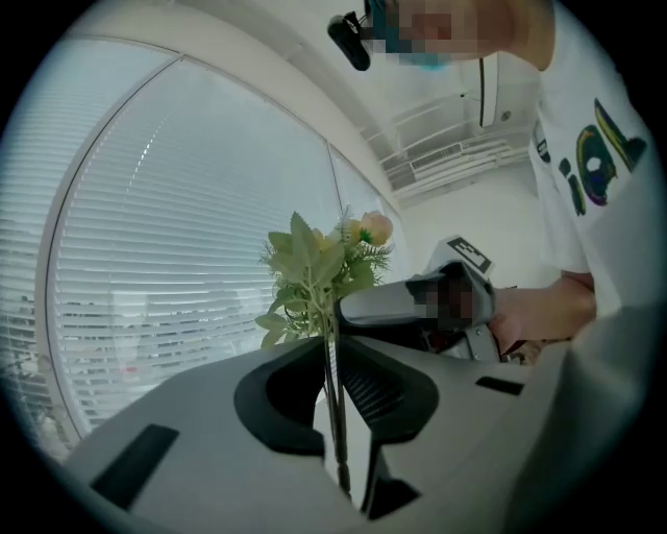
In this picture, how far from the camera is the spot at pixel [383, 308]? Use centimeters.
10.9 cm
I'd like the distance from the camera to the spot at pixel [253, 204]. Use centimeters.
49.4 cm
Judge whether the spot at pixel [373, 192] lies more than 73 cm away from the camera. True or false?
true
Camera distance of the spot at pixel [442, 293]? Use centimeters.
11.5 cm
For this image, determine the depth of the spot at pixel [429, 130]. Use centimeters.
201.9 cm
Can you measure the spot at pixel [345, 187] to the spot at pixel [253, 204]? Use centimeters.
82.1 cm
